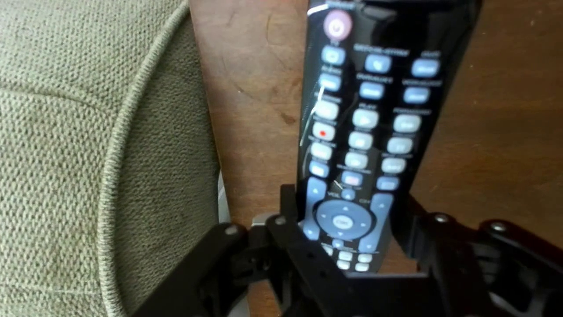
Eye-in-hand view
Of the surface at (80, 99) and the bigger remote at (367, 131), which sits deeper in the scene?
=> the surface at (80, 99)
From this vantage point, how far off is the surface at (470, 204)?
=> 23.9 cm
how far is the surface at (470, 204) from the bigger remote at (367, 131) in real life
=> 17.0 cm
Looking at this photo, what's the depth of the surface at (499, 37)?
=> 19.1 cm
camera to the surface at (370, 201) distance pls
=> 13.5 cm
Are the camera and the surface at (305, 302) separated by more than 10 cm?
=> no
